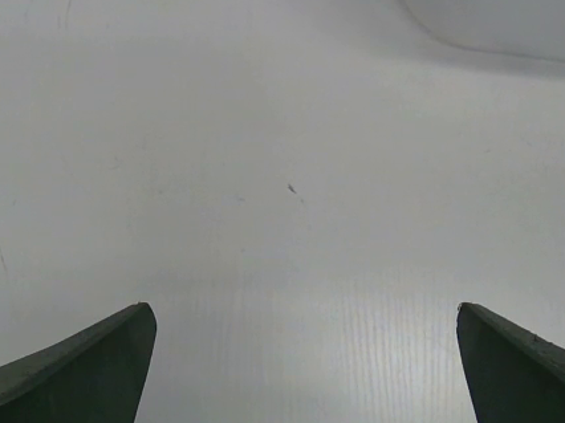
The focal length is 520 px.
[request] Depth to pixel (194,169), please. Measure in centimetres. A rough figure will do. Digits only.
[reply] 34
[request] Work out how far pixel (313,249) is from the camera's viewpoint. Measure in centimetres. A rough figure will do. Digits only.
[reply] 33
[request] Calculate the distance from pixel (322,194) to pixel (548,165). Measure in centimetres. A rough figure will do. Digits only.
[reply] 16
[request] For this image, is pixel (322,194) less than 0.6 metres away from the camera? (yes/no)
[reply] yes
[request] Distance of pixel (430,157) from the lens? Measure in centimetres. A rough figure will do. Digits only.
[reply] 35
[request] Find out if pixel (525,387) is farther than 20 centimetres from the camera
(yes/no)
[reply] no
